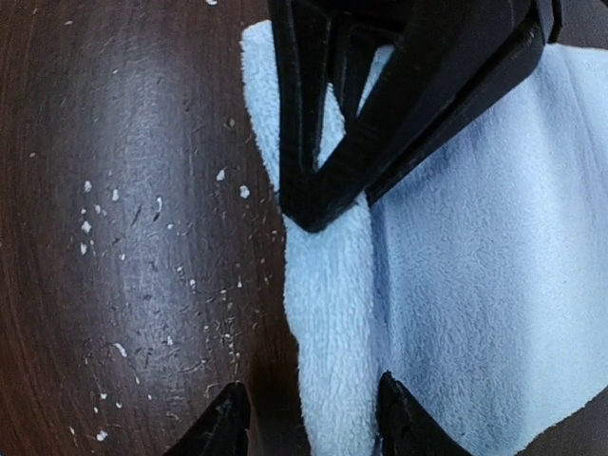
- How far apart are the fingertips and the towel seen at column 463, row 285? I need it in cm.
- About 6.2 cm
